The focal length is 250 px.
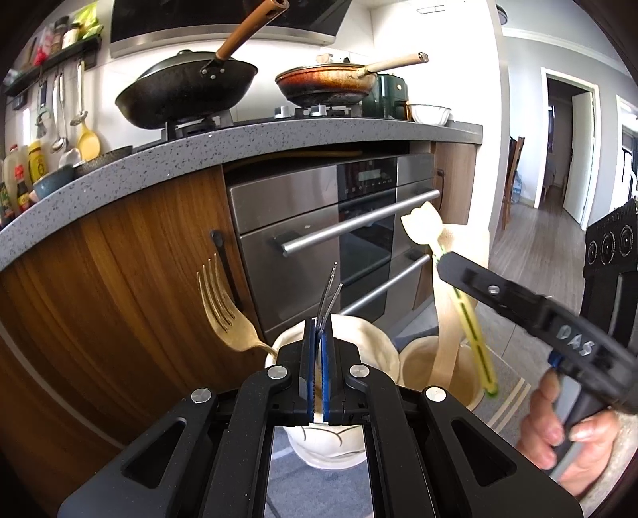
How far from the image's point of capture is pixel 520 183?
2.377 m

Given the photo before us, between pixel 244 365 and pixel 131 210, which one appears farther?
pixel 244 365

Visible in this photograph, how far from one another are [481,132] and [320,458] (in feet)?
3.778

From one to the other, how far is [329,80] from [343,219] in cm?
40.5

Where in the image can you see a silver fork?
(322,314)

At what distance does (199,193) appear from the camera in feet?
0.957

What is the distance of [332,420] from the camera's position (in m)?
0.066

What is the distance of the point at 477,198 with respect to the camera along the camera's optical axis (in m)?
0.913

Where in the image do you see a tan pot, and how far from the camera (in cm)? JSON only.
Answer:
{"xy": [467, 383], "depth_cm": 16.0}

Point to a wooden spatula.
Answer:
[455, 303]

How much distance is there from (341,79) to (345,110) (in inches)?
6.34

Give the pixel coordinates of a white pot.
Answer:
(359,339)

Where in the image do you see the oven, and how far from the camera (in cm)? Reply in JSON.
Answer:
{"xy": [319, 215], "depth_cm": 44.1}

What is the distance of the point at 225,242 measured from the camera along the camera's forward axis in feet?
1.136

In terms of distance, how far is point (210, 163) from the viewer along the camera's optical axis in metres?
0.260

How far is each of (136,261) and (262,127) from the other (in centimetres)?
24.7

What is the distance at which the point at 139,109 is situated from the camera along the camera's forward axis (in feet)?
1.067

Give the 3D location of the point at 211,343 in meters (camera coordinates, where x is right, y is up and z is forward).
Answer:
(-0.193, -0.143, 0.395)

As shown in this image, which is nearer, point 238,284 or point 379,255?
point 238,284

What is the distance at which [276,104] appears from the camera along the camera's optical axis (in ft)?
2.688

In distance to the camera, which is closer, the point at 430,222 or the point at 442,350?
the point at 430,222

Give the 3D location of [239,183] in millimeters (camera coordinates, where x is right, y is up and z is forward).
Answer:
(-116, 117, 330)

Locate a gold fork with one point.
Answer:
[223,311]
